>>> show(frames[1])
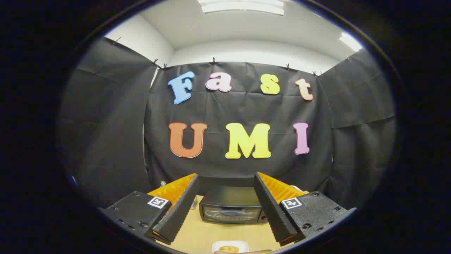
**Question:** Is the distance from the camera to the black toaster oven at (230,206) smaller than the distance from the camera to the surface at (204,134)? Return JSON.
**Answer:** {"answer": true}

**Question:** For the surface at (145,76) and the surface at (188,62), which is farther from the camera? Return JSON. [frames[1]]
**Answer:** {"answer": "surface at (188,62)"}

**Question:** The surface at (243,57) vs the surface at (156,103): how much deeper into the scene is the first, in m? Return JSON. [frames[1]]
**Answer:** {"answer_m": 0.22}

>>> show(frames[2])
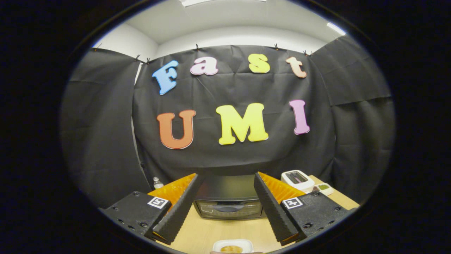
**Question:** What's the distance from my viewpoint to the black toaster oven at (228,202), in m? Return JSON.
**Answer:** {"answer_m": 0.32}

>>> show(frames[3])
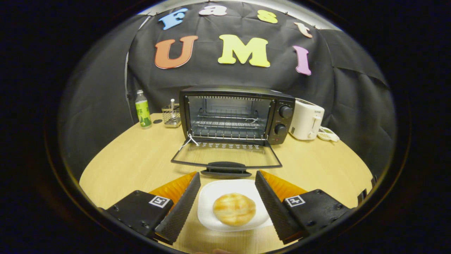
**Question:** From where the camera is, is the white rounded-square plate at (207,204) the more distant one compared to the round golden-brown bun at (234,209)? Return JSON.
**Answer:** {"answer": true}

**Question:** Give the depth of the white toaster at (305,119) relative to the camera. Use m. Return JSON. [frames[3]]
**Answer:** {"answer_m": 0.35}

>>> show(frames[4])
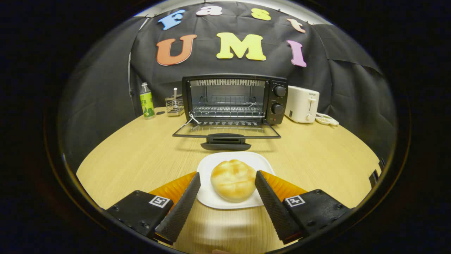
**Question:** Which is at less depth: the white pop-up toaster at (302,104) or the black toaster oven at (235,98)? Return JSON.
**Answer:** {"answer": "white pop-up toaster"}

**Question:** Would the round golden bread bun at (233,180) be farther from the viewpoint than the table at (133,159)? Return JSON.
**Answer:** {"answer": false}

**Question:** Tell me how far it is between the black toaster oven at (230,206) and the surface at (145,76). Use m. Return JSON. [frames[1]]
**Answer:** {"answer_m": 1.30}

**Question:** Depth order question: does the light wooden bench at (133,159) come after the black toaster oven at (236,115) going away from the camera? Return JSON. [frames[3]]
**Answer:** {"answer": false}

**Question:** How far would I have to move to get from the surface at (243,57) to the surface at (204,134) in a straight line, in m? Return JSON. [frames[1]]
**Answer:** {"answer_m": 1.15}

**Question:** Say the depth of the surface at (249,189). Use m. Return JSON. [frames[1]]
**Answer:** {"answer_m": 0.54}

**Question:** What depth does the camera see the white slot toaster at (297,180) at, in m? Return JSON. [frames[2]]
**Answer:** {"answer_m": 0.43}

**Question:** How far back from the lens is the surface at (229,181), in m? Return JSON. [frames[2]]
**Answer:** {"answer_m": 0.48}

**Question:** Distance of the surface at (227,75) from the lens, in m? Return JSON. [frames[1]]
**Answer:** {"answer_m": 1.00}

